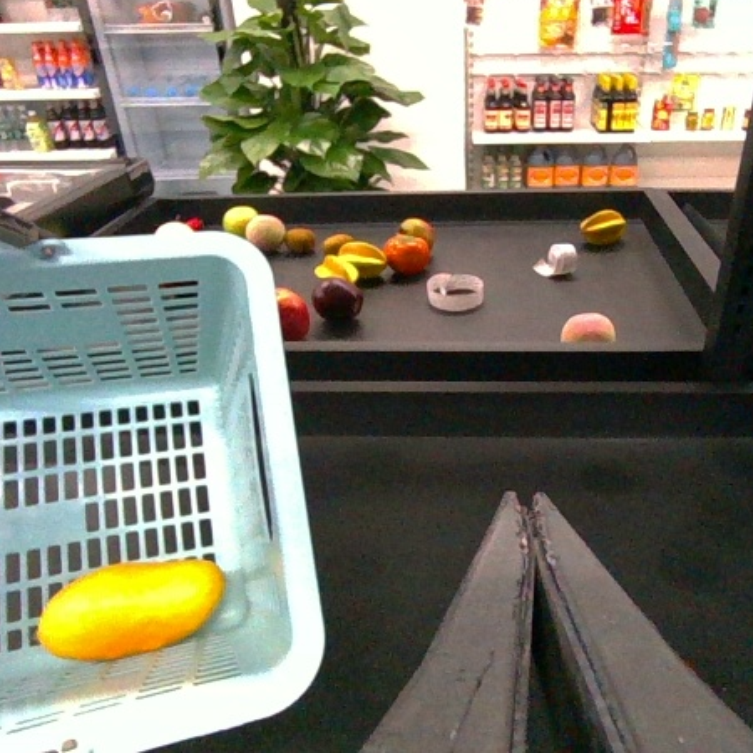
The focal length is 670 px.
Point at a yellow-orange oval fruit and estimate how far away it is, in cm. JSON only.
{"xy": [124, 609], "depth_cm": 45.5}
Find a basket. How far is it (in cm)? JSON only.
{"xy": [106, 422], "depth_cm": 54.5}
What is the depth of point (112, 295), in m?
0.428
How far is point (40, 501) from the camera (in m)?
0.509
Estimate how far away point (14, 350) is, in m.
0.462
